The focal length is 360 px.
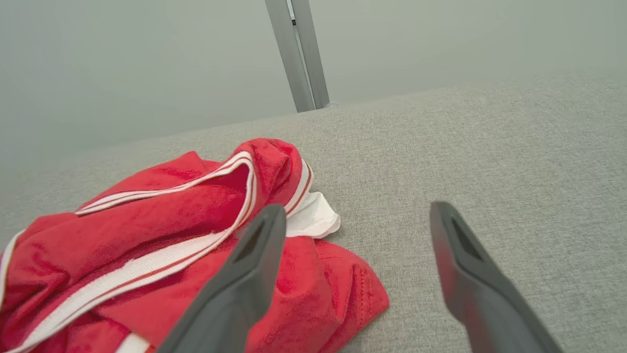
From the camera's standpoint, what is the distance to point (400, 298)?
0.626ft

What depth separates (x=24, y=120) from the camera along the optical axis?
0.82 metres

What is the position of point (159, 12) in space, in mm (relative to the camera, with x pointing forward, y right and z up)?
(680, -277, 297)

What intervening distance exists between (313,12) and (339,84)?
0.467 feet

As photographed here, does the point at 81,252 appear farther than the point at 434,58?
No

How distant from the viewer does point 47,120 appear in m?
0.81

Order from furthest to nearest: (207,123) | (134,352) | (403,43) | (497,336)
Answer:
(207,123)
(403,43)
(134,352)
(497,336)

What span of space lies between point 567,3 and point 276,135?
609 mm

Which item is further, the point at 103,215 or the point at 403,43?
the point at 403,43

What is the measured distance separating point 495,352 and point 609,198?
21.8 cm

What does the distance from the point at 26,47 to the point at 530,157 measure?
0.89m

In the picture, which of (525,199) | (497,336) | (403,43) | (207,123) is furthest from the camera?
(207,123)

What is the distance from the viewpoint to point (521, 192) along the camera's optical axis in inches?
9.25

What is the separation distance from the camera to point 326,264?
7.63 inches

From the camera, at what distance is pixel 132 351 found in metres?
0.15

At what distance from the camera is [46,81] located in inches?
30.15

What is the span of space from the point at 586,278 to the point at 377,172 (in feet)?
0.51

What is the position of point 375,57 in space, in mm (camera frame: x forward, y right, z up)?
(703, 121, 231)

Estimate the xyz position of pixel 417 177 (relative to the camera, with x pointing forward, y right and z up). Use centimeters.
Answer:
(27.0, 8.0, -0.1)

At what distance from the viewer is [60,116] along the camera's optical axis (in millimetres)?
806

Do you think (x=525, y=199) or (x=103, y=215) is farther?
(x=525, y=199)

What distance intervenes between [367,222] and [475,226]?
68 mm

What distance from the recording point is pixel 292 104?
764 millimetres
